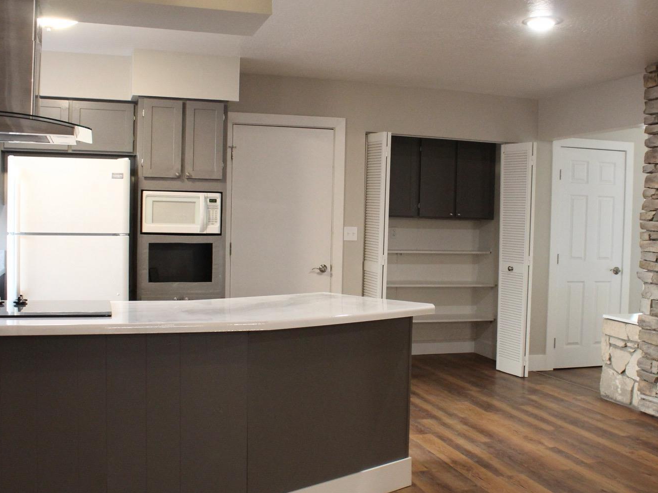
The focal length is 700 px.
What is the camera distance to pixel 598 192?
6.21 metres

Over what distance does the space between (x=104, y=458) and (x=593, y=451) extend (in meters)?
2.67

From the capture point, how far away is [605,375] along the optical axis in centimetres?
508

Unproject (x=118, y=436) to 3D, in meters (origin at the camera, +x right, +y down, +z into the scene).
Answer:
(-0.80, 0.72, 2.69)

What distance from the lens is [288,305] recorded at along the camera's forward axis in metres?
3.19

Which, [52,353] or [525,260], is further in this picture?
[525,260]

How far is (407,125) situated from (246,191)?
149cm

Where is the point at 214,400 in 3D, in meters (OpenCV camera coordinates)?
(-0.45, 0.60, 2.76)

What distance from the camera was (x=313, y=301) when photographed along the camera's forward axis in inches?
133

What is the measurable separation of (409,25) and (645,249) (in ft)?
7.40

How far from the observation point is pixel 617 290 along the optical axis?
20.7ft

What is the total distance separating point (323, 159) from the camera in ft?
18.6

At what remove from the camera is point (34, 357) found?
2620 millimetres

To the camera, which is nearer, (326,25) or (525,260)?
(326,25)

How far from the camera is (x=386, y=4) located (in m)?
3.65

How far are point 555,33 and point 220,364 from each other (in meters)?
2.78

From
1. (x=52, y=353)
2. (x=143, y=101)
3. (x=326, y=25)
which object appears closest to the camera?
(x=52, y=353)

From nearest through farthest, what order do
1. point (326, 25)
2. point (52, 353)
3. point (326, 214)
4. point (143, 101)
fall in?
point (52, 353)
point (326, 25)
point (143, 101)
point (326, 214)

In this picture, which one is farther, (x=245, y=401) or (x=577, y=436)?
(x=577, y=436)

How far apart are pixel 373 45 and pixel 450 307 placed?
2992 millimetres

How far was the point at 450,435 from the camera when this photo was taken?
4.17 meters

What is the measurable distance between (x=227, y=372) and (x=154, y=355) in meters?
0.28

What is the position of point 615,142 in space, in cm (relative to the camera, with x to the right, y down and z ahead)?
(261, -95, 623)
